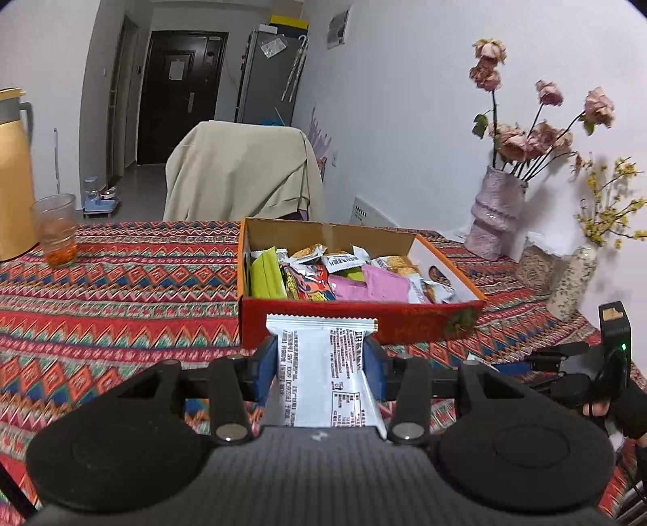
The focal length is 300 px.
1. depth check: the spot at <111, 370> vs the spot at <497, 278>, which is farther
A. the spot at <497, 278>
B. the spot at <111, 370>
A
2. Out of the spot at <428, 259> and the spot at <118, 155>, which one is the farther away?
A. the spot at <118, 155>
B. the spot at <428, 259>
A
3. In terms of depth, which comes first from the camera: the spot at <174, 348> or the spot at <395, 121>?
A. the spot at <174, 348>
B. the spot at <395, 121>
A
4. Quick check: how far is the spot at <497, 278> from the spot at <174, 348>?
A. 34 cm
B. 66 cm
B
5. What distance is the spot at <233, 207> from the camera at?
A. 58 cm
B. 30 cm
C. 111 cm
C
